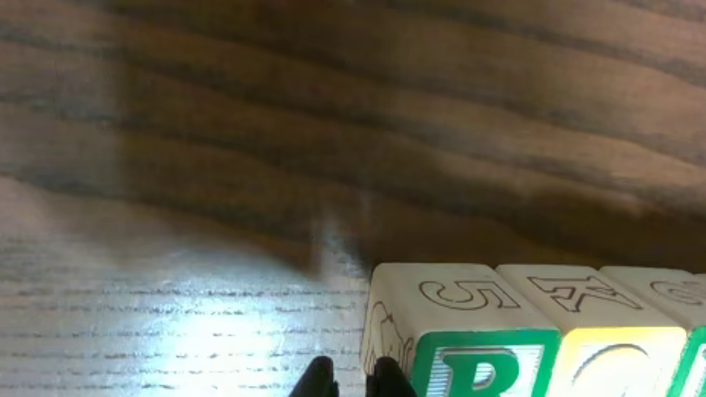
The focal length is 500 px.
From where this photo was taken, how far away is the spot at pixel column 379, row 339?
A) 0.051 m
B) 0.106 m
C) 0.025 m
B
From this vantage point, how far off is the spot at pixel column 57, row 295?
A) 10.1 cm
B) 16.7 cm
A
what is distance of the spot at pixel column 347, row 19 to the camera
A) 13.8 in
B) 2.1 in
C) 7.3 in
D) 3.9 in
D
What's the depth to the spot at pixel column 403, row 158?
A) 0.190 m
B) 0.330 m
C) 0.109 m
C
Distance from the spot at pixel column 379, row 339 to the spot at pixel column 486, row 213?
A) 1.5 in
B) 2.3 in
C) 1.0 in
A
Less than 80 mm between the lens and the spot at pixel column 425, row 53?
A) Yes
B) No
B
